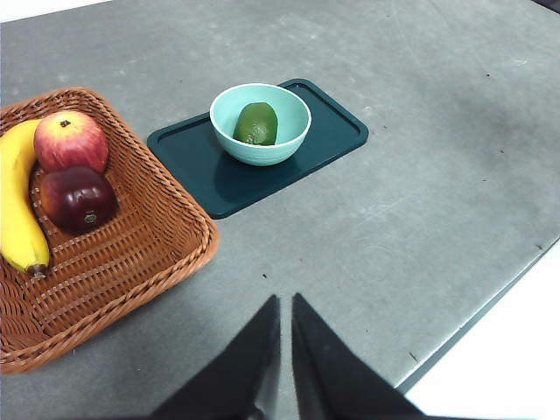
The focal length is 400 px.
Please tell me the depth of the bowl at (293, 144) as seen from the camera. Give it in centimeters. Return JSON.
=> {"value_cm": 46.0}
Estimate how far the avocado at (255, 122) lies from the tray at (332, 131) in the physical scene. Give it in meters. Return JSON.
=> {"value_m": 0.122}
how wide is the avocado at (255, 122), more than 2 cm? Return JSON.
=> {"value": true}
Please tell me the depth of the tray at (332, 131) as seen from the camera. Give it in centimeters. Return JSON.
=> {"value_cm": 54.5}
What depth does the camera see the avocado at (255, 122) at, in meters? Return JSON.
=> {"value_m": 0.474}
